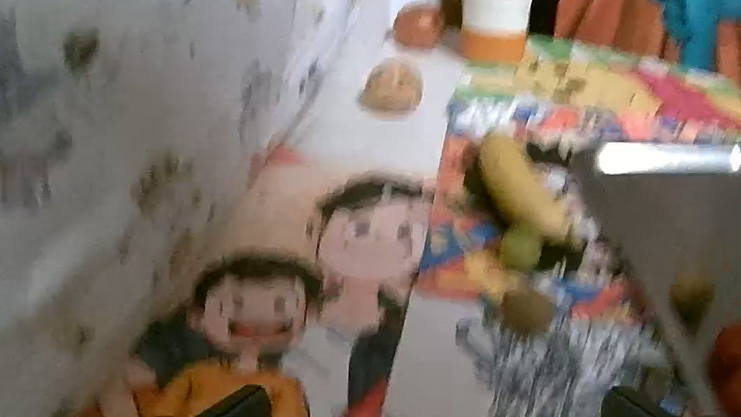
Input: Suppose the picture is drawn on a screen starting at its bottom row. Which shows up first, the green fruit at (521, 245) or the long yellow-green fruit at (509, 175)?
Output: The green fruit.
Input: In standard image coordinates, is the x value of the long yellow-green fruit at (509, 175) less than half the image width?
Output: No.
